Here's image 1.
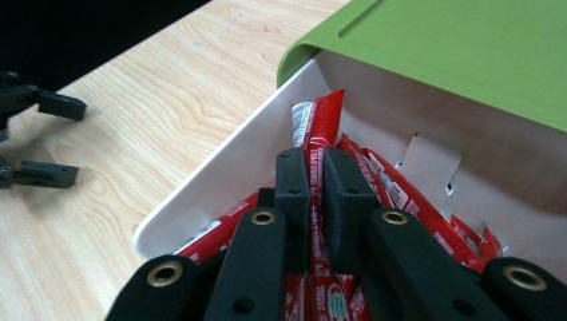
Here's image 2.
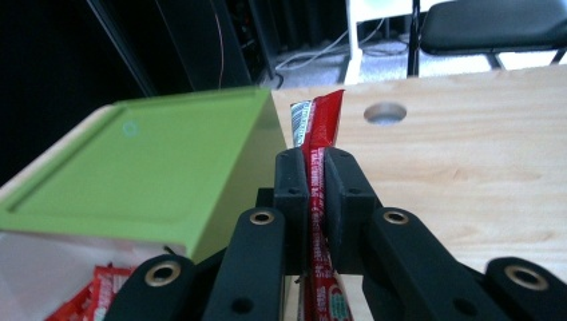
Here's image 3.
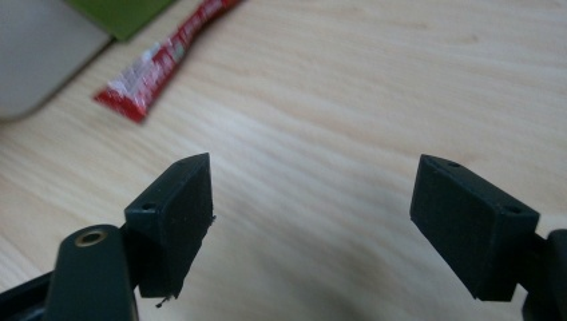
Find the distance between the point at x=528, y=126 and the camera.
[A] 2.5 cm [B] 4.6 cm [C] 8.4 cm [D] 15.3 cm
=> [D]
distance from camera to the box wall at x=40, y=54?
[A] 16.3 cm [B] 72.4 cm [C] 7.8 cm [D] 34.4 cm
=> [A]
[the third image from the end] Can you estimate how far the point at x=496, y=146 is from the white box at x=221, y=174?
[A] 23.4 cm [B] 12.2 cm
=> [B]
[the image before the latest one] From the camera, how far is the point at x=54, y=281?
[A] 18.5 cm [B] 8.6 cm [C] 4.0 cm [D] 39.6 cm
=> [A]
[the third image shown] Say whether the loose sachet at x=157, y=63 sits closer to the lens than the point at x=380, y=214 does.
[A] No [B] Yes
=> [A]
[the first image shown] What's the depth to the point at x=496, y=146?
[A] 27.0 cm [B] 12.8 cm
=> [B]
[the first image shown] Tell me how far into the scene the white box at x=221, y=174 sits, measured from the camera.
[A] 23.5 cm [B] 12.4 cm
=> [B]
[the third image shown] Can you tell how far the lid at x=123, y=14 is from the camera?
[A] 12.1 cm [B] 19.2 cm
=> [B]
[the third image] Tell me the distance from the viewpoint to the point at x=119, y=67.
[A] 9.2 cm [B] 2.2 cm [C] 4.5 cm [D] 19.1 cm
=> [D]
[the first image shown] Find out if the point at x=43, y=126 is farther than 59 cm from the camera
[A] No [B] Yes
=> [A]
